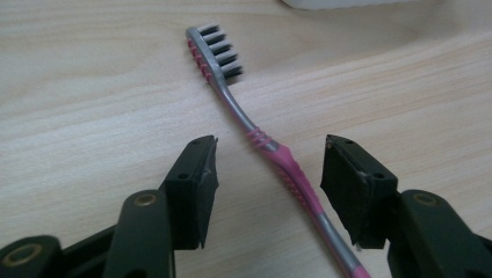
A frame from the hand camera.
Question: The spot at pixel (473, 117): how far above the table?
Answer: 0.0 cm.

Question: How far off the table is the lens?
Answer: 12.2 cm.

